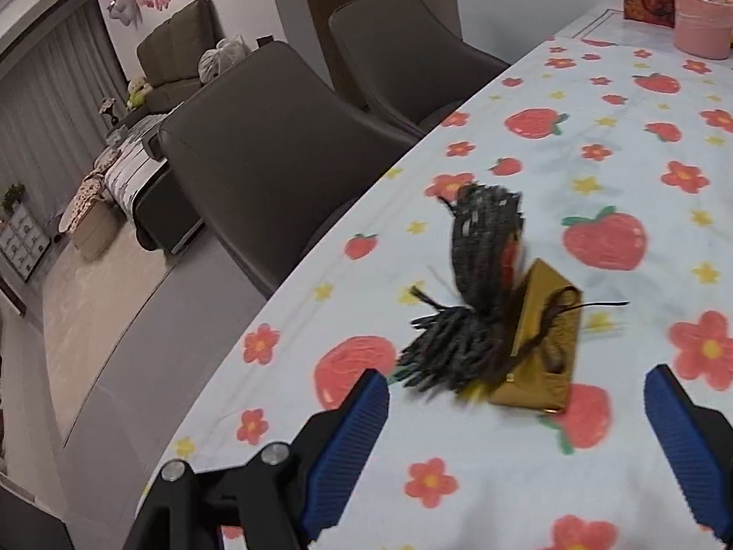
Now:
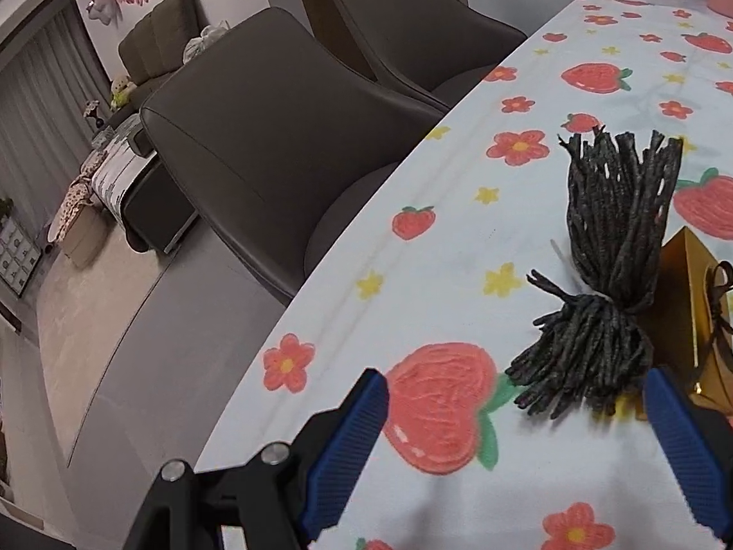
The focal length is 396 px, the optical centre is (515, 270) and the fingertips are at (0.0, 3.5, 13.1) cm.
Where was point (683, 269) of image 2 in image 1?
[524, 291]
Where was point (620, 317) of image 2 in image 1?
[478, 324]
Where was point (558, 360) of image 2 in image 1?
[422, 350]
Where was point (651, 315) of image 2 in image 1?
[504, 324]
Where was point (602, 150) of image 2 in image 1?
[473, 200]
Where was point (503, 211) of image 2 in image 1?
[425, 240]
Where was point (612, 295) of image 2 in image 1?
[475, 308]
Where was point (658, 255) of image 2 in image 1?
[501, 280]
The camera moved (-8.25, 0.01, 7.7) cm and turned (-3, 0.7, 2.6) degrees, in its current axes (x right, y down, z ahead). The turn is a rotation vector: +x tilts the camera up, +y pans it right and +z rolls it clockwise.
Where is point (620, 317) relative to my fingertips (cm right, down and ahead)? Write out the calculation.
Same point in image 1: (478, 324)
Lens distortion: small
Without the rotation = (478, 324) rotated by (3, -0.7, -2.6) degrees = (475, 305)
Disparity in x = 475 − 620 = -145 px
Pixels from centre = 475 − 515 = -40 px
Depth = (focal length × move right − pixels from centre × move ahead) ÷ disparity = (396 × (-8.25) − (-40) × 7.7) ÷ (-145) = (-3267 − (-308)) ÷ (-145) = -2959 ÷ (-145) = 20.4 cm
Right of the camera ≈ 5.6 cm
Down from the camera ≈ 2.5 cm
Offset = (right, down, depth) − fingertips = (5.6, 2.5, 20.4) − (0.0, 3.5, 13.1) = (5.6, -1.0, 7.3) cm
If I closed now, would that point be between the fingertips? no
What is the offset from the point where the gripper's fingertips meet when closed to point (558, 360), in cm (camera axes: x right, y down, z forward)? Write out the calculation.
Same point in image 1: (422, 350)
Lens distortion: small
Without the rotation = (422, 350) rotated by (3, -0.7, -2.6) degrees = (421, 333)
Disparity in x = 421 − 558 = -137 px
Pixels from centre = 421 − 515 = -94 px
Depth = (focal length × move right − pixels from centre × move ahead) ÷ disparity = (396 × (-8.25) − (-94) × 7.7) ÷ (-137) = (-3267 − (-723.8)) ÷ (-137) = -2543.2 ÷ (-137) = 18.6 cm
Right of the camera = (x − centre x) × depth ÷ focal length = (558 − 515) × 18.6 ÷ 396 = 2.0 cm
Down from the camera = (y − centre y) × depth ÷ focal length = (360 − 270) × 18.6 ÷ 396 = 4.2 cm
Offset = (right, down, depth) − fingertips = (2.0, 4.2, 18.6) − (0.0, 3.5, 13.1) = (2.0, 0.7, 5.5) cm
If I closed now, would that point be between the fingertips? no
